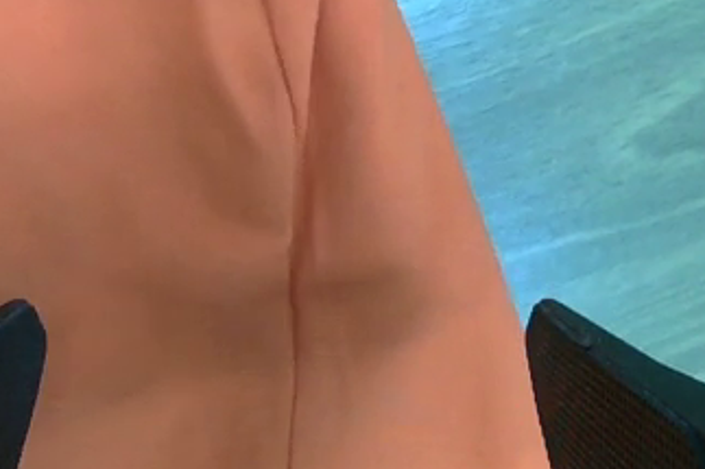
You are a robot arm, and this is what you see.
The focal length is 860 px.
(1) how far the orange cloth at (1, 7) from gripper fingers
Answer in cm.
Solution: 7.6
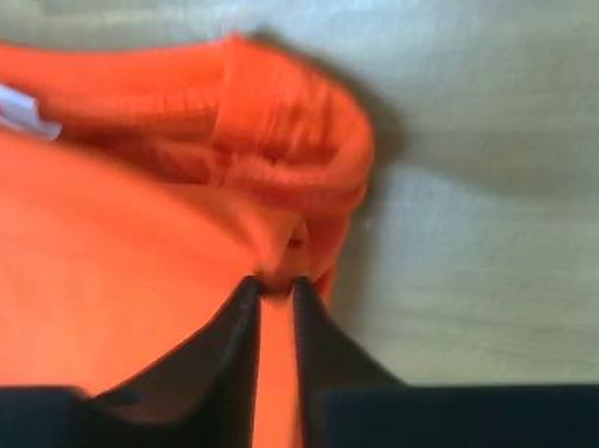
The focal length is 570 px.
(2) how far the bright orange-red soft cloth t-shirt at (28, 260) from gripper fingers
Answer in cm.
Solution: 16.0
